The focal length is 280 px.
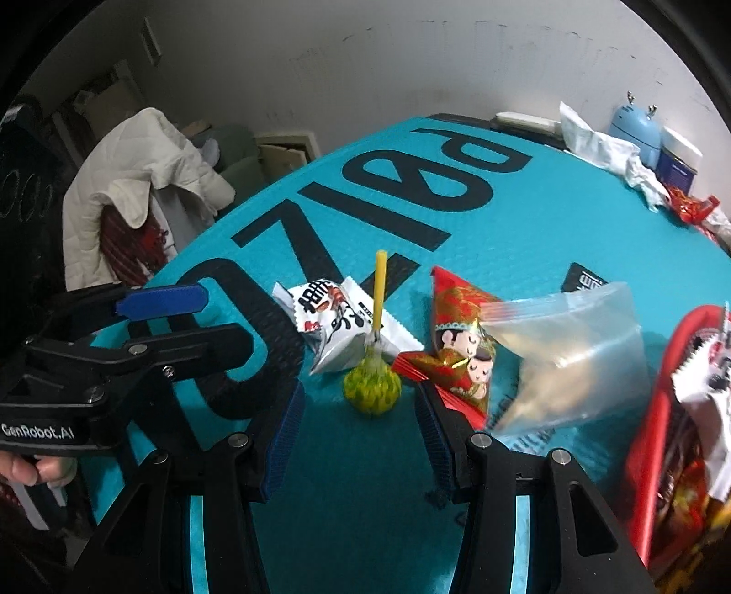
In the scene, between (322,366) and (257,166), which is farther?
(257,166)

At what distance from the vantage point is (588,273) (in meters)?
0.15

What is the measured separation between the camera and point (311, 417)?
13.9 centimetres

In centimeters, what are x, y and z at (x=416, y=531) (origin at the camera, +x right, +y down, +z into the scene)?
(2.5, 9.7, 9.5)

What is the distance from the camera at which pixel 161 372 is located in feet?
0.25

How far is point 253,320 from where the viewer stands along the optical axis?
0.19m

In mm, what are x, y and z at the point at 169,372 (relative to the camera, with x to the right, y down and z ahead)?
(-65, 21, 79)

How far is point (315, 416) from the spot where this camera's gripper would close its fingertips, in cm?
3.1

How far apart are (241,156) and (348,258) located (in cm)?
103.1

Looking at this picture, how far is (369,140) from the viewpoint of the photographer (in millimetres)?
336

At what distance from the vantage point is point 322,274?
0.20 meters

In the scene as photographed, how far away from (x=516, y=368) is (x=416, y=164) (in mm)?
240

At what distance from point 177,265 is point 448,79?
521mm

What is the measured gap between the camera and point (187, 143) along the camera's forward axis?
55.1 cm

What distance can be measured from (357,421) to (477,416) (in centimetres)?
5.8

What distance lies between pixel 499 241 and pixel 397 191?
4.30 inches

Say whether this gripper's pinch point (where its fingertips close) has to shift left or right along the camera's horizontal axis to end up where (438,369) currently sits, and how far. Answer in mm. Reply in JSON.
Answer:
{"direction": "right", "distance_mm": 32}

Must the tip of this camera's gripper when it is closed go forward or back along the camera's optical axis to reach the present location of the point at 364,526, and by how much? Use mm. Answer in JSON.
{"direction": "back", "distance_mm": 29}

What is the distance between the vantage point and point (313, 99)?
608mm

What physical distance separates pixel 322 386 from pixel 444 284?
82mm

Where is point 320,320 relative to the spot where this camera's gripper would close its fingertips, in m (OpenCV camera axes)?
(-0.020, -0.032, 0.007)

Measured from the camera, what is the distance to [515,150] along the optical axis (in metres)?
0.27

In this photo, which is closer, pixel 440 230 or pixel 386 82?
pixel 440 230

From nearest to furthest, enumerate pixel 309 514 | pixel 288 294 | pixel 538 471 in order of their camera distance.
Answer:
1. pixel 538 471
2. pixel 309 514
3. pixel 288 294

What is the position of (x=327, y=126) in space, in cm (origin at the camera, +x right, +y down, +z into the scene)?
(-9.1, -51.6, 66.2)

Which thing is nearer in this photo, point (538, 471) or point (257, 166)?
point (538, 471)

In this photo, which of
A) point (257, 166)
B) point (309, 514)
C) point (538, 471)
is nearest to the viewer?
point (538, 471)
